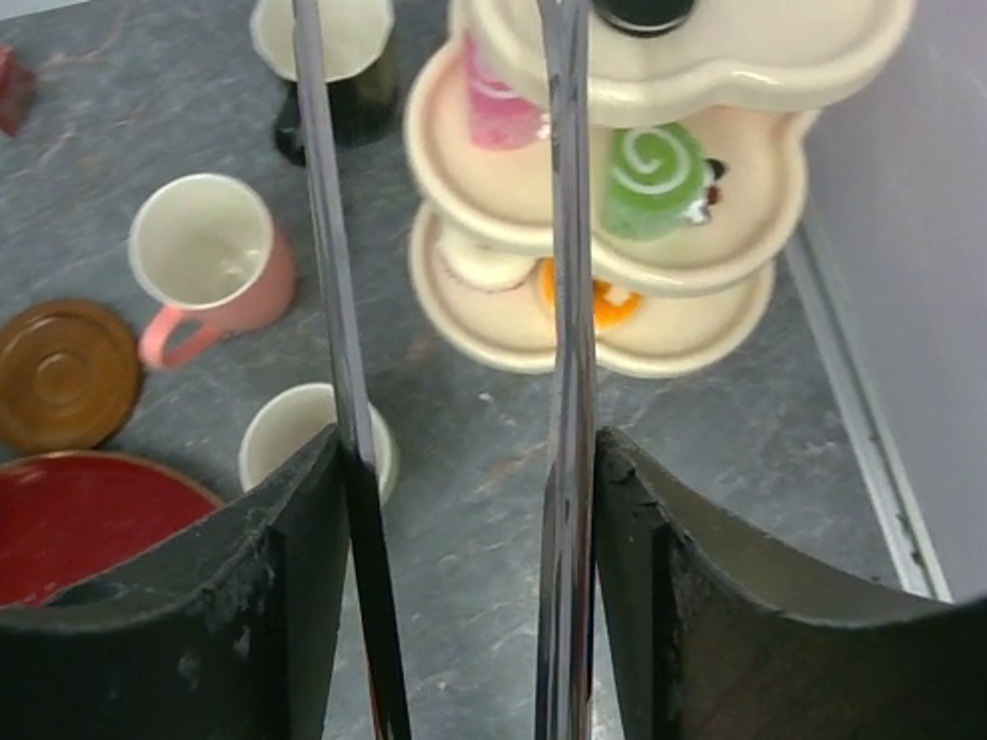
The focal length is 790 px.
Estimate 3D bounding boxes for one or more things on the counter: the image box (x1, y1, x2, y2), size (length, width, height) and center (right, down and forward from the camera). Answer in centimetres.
1. pink mug: [128, 174, 296, 370]; [10.6, 8.8, 10.3]; [-17.8, -5.7, 49.6] cm

